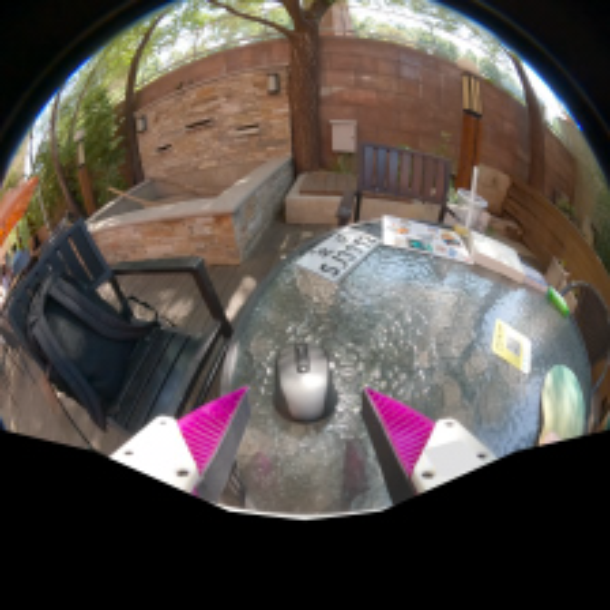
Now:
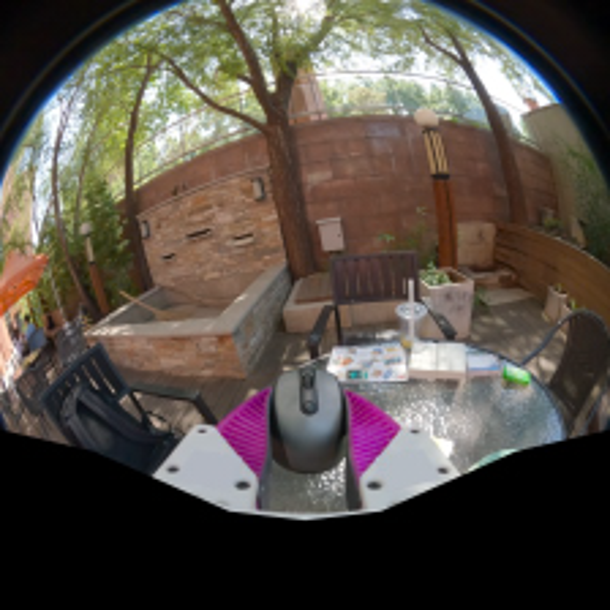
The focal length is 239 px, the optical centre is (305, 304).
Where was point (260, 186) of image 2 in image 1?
[275, 80]
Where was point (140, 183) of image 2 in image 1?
[142, 85]
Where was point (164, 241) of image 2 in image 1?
[161, 132]
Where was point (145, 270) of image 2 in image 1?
[137, 165]
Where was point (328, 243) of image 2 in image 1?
[338, 143]
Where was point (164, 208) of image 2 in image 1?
[166, 102]
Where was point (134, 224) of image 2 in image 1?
[131, 121]
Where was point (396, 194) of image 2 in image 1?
[418, 116]
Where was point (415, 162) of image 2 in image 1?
[443, 95]
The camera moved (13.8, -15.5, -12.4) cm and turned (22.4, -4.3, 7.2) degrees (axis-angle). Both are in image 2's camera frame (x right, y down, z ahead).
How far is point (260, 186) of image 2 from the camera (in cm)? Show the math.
In image 1: (275, 80)
Lens distortion: too large to triangulate
Depth ≈ 286.8 cm
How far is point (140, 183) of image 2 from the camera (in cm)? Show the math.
In image 1: (142, 85)
Lens distortion: too large to triangulate
Depth ≈ 339.7 cm
